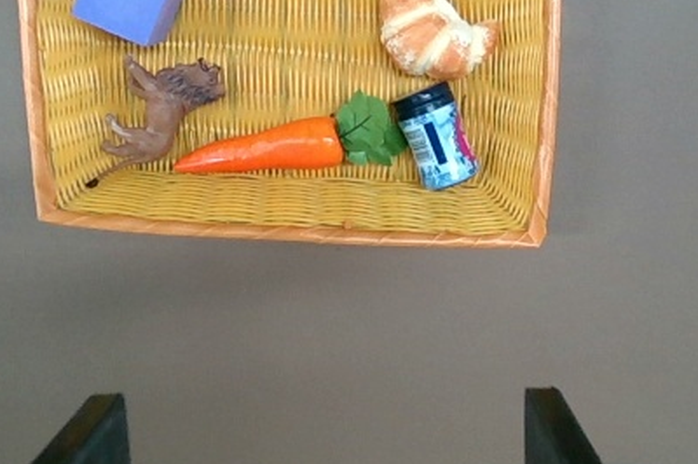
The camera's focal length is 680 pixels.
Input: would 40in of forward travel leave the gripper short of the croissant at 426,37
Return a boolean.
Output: False
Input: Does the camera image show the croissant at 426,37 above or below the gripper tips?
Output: Above
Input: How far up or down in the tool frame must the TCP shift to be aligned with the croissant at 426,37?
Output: Up: 4.2in
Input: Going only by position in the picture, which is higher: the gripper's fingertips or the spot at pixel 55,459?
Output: The gripper's fingertips
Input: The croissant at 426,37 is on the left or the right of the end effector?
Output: Right
